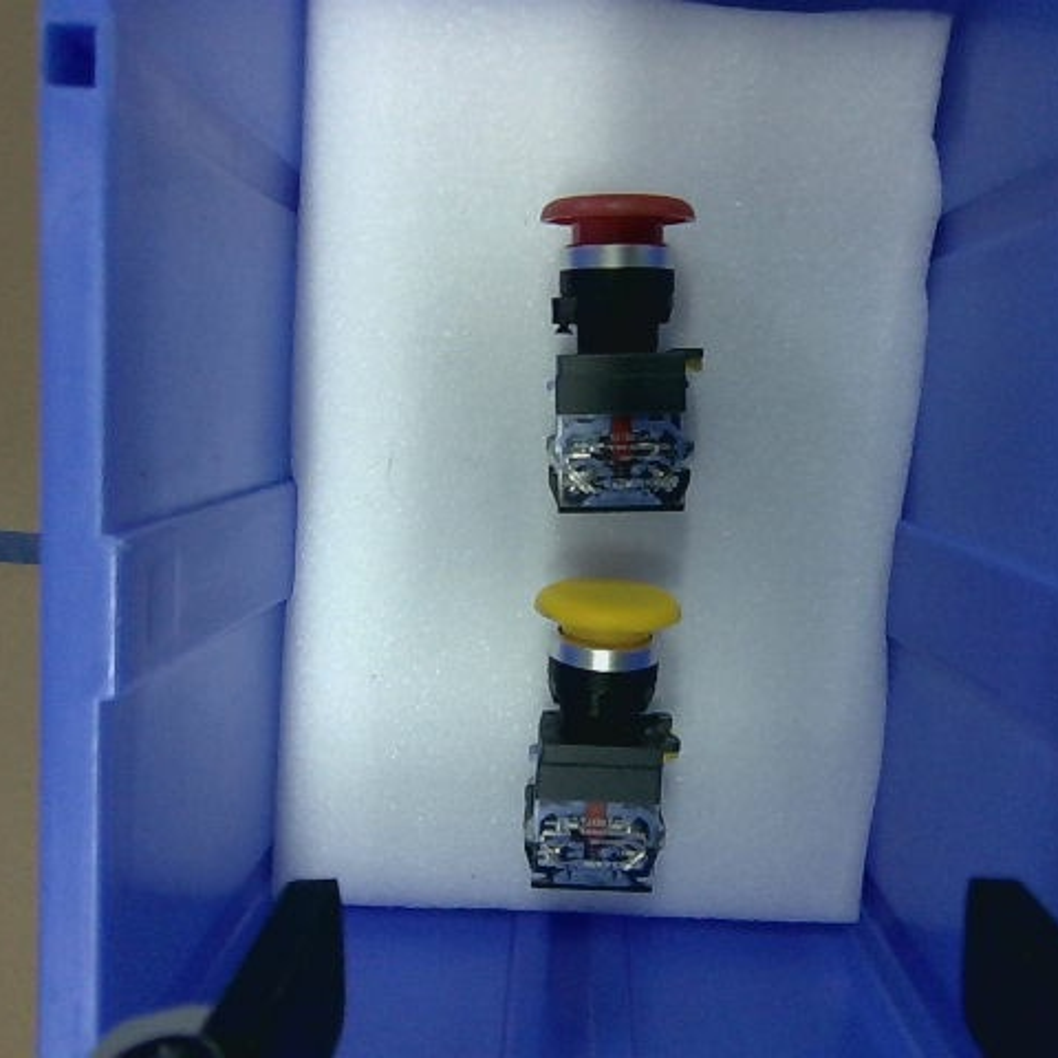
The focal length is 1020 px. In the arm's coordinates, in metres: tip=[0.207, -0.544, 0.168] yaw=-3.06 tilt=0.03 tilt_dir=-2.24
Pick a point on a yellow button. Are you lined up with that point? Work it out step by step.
Yellow button: pixel (609, 616)
Spot straight below the gripper: (626, 720)
Gap right in the picture ~ -0.005 m
Gap up in the picture ~ 0.028 m
Picture right, in the arm's axes = (cos(yaw), sin(yaw)) = (cos(-3.06), sin(-3.06)) = (-0.997, -0.082)
Picture up, in the arm's axes = (-sin(yaw), cos(yaw)) = (0.082, -0.997)
Move = gap right * picture right + gap up * picture up = -0.005 * (-0.997, -0.082) + 0.028 * (0.082, -0.997) = (0.007, -0.028) m
Goal = tip + move = (0.207, -0.544) + (0.007, -0.028) = (0.214, -0.572) m
Length of the move = sqrt(0.007**2 + (-0.028)**2) = 0.029 m
Lined up (within 0.02 m)? 0.029 >= 0.02, so no
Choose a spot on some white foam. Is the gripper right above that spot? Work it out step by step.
White foam: pixel (457, 111)
Spot straight below the gripper: (626, 720)
Gap right in the picture ~ -0.041 m
Gap up in the picture ~ 0.160 m
Picture right, in the arm's axes = (cos(yaw), sin(yaw)) = (cos(-3.06), sin(-3.06)) = (-0.997, -0.082)
Picture up, in the arm's axes = (-sin(yaw), cos(yaw)) = (0.082, -0.997)
Move = gap right * picture right + gap up * picture up = -0.041 * (-0.997, -0.082) + 0.160 * (0.082, -0.997) = (0.054, -0.156) m
Goal = tip + move = (0.207, -0.544) + (0.054, -0.156) = (0.261, -0.700) m
Length of the move = sqrt(0.054**2 + (-0.156)**2) = 0.165 m
Lined up (within 0.02 m)? 0.165 >= 0.02, so no
